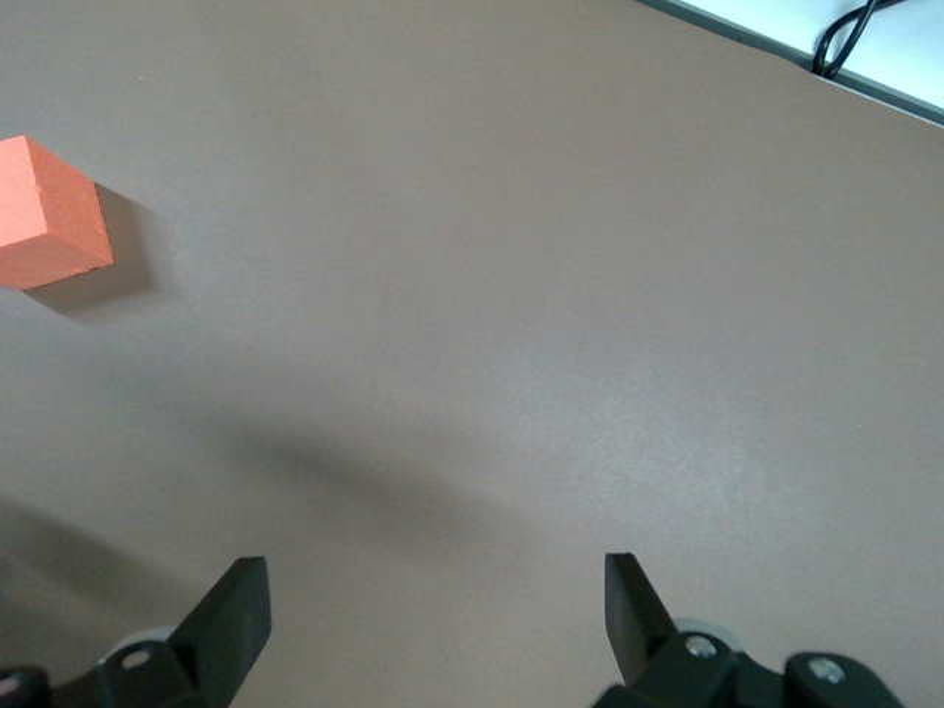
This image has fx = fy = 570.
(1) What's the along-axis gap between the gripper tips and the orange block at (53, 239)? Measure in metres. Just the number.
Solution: 0.169
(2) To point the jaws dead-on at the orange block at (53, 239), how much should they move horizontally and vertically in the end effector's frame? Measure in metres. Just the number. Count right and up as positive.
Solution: [-0.224, 0.107]
